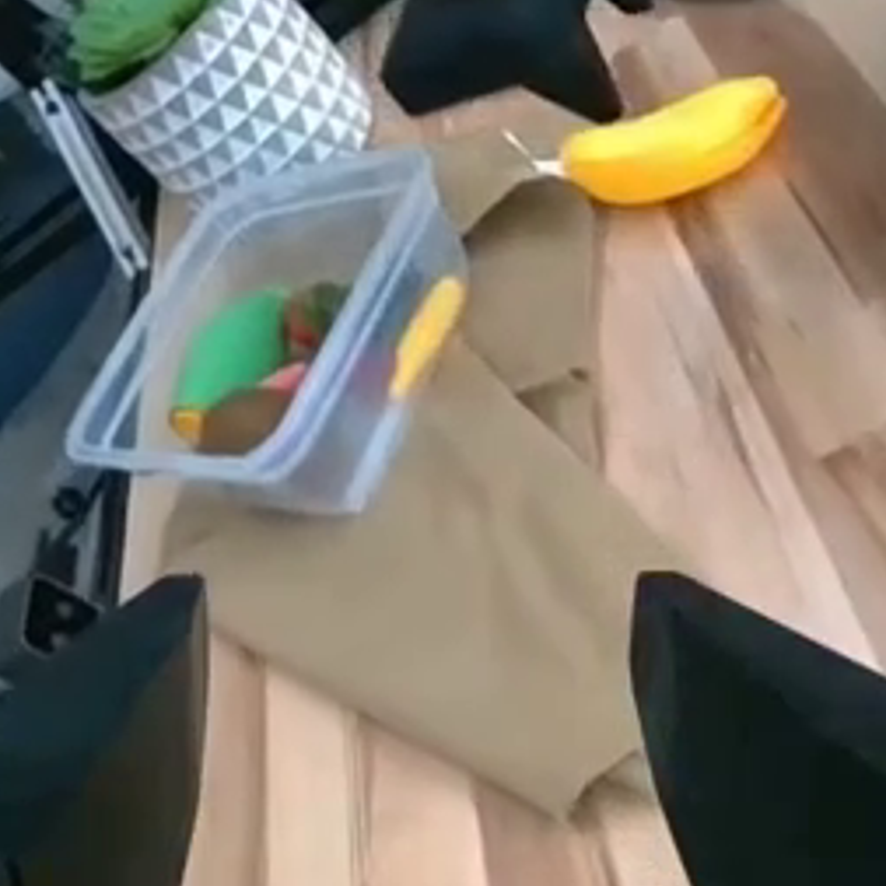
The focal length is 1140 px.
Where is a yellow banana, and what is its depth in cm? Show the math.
Position in the image: (649, 159)
Endpoints: (574, 183), (782, 110)
Apparent span = sqrt((782 - 574)**2 + (183 - 110)**2) = 220 px
Physical span ~ 8.6 cm
Distance from the camera = focal length * physical span / apparent span = 1140 * 8.6 / 220 = 44.6 cm
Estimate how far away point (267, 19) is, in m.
0.61
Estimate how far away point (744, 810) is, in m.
0.08
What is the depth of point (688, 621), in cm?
9.2
